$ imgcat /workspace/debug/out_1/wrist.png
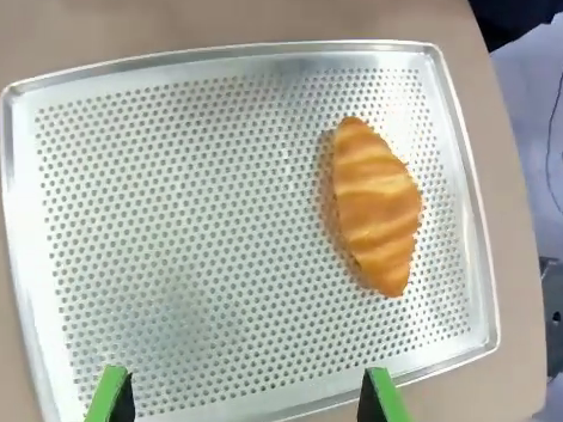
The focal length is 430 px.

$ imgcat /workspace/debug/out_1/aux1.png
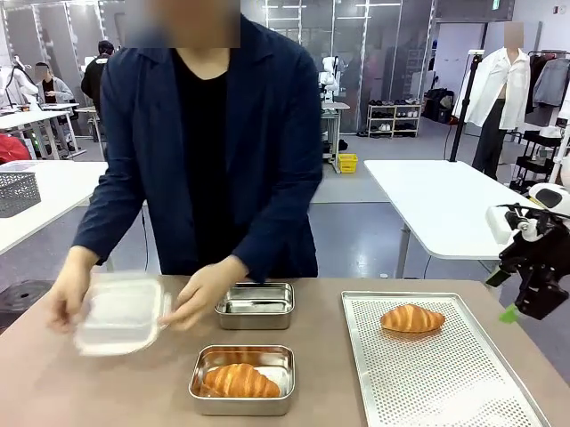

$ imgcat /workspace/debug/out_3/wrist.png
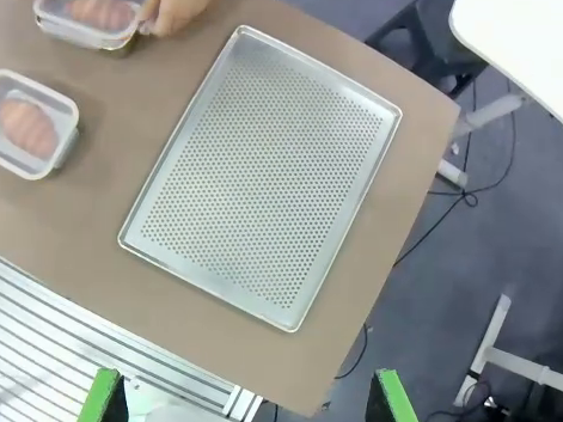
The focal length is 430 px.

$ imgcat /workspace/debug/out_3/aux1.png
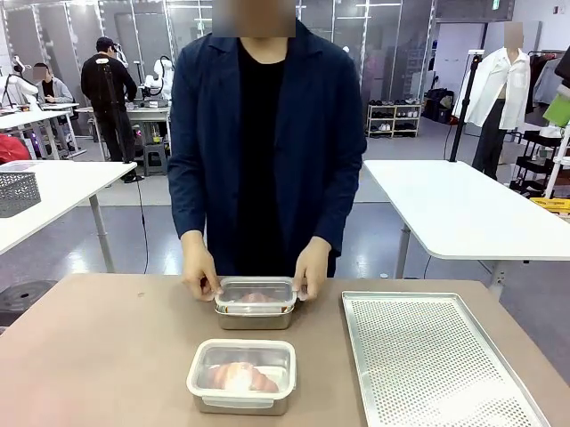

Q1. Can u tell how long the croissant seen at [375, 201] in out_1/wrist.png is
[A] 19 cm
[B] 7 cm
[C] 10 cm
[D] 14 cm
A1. [D] 14 cm

